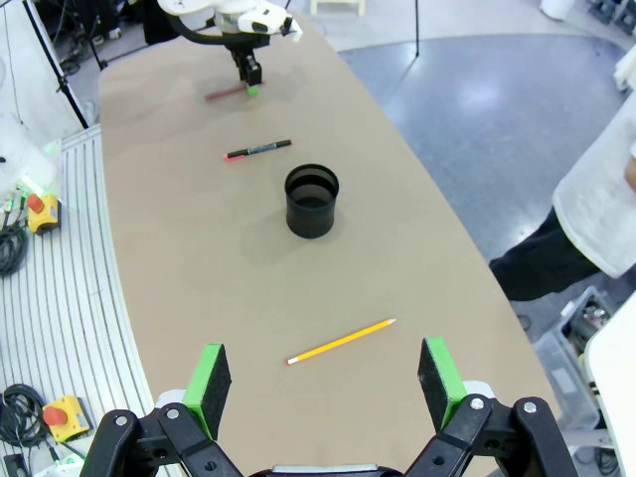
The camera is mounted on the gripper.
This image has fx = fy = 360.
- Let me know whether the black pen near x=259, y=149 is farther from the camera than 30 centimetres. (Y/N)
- Y
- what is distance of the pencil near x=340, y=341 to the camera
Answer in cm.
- 53.0 centimetres
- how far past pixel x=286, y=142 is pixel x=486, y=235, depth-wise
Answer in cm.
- 103.4 centimetres
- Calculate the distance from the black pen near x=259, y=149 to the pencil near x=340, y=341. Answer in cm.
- 38.8 centimetres
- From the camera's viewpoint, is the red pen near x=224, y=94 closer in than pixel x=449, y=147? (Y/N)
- Y
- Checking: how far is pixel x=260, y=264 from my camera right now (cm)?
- 58.4 centimetres
